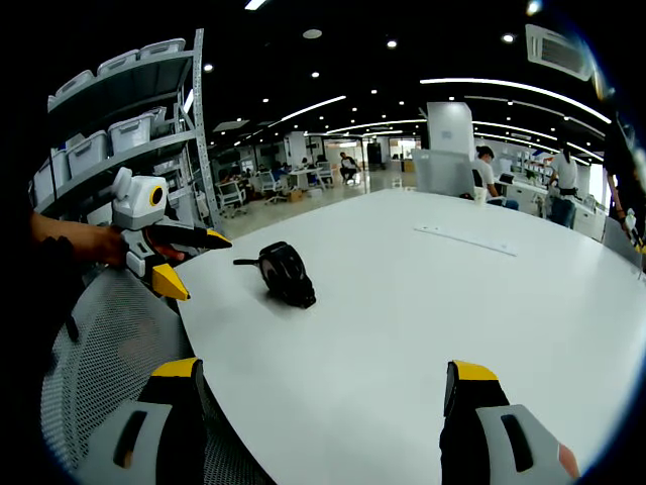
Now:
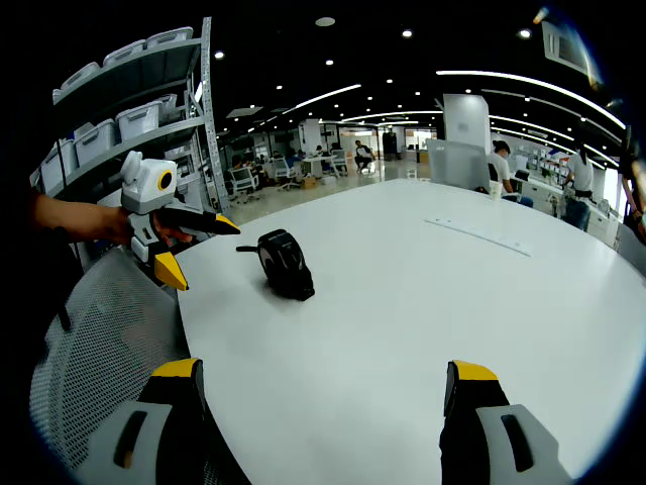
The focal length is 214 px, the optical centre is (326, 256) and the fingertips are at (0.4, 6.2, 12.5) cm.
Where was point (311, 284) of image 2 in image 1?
[312, 292]
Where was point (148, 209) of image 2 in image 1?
[141, 225]
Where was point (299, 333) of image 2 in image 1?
[301, 341]
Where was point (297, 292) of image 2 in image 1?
[299, 300]
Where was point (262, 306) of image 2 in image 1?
[265, 316]
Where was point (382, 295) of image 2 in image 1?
[379, 300]
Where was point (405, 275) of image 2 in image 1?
[399, 280]
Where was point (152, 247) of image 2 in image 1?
[149, 259]
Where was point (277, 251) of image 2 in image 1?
[279, 262]
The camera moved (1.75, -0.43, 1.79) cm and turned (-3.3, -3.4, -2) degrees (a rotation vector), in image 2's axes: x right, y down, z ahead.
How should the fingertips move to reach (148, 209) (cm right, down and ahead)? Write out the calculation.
Same point in image 1: (141, 225)
Lens distortion: too large to triangulate
Depth ≈ 19.3 cm
Right of the camera ≈ -22.2 cm
Down from the camera ≈ -5.9 cm
Offset = (right, down, depth) − fingertips = (-22.2, -5.9, 19.3) − (0.4, 6.2, 12.5) = (-22.6, -12.1, 6.8) cm
Is that point where the fingertips would close? no
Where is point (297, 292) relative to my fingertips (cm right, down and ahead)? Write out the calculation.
Same point in image 1: (299, 300)
Lens distortion: small
Corrected for the turn = (299, 300) rotated by (3.3, 3.4, 2) degrees = (311, 286)
Parallax in x = 311 − 297 = 14 px
Pixels from centre = 311 − 326 = -15 px
Depth = (focal length × move right − pixels from centre × move ahead) / parallax = (214 × 1.75 − (-15) × 1.79) / 14 = (374.5 − (-26.85)) / 14 = 401.35 / 14 = 28.7 cm
Right of the camera = (x − centre x) × depth / focal length = (297 − 326) × 28.7 / 214 = -3.9 cm
Down from the camera = (y − centre y) × depth / focal length = (292 − 256) × 28.7 / 214 = 4.8 cm
Offset = (right, down, depth) − fingertips = (-3.9, 4.8, 28.7) − (0.4, 6.2, 12.5) = (-4.3, -1.4, 16.2) cm
Is that point where the fingertips would close? no
